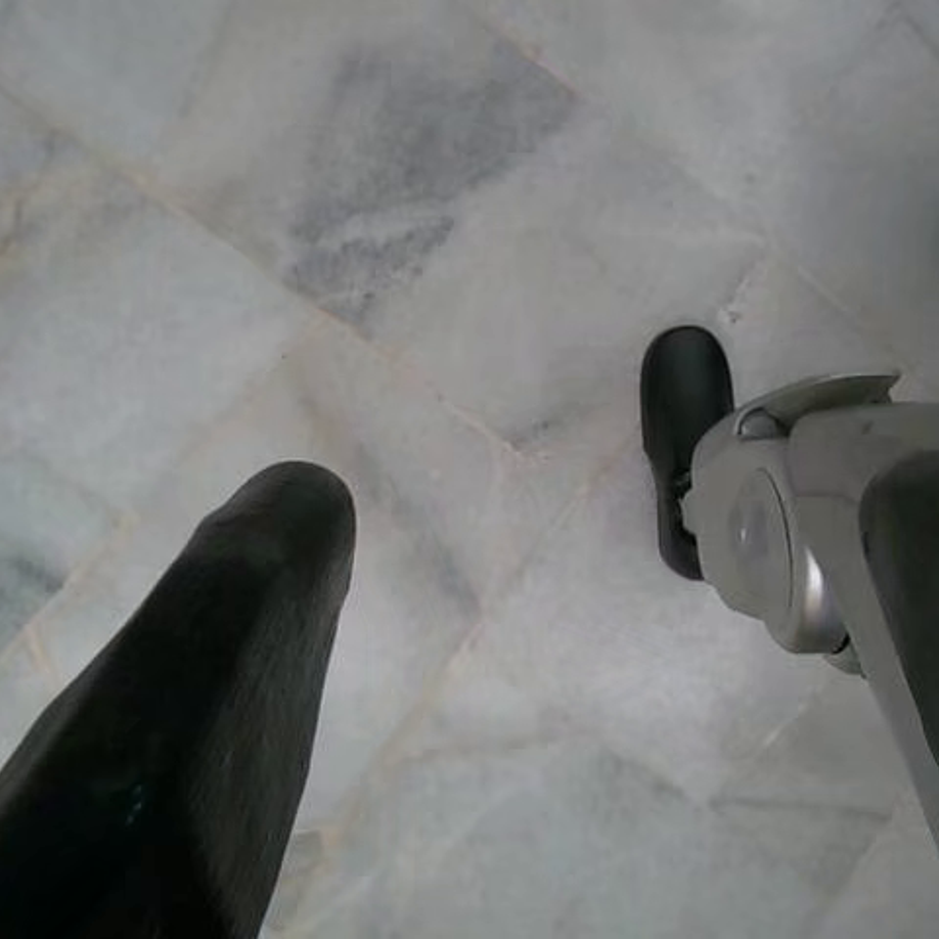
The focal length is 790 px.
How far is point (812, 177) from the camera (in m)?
0.576
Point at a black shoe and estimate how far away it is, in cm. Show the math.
Pixel: (685, 382)
Opposite edges: (687, 327), (687, 576)
Size in pixels = 576 - 327 = 249 px
Real size: about 18.3 cm
Distance = focal length * real size / size in pixels = 790 * 18.3 / 249 = 58.1 cm
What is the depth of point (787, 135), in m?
0.572
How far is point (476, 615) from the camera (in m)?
0.625
